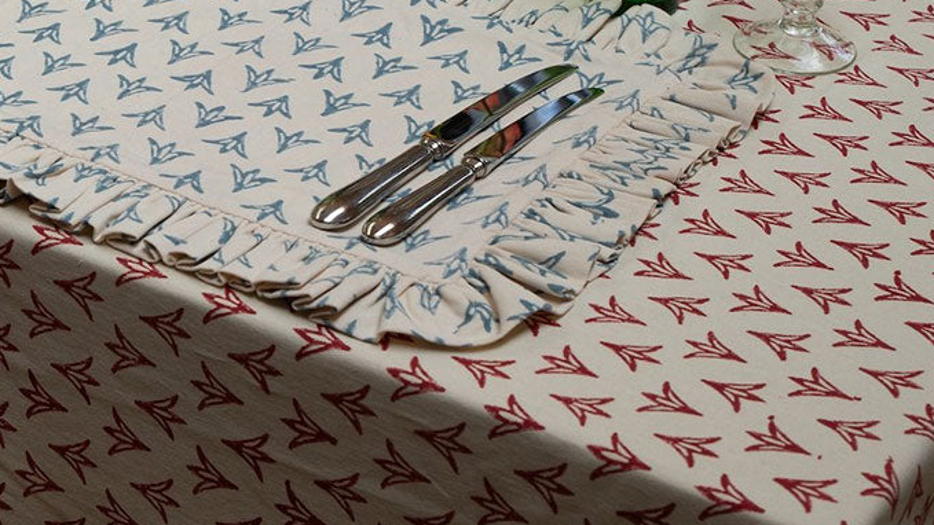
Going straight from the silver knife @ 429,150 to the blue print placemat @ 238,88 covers 11 centimetres.
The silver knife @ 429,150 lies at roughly 149 centimetres from the camera.
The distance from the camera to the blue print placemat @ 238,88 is 155 centimetres.
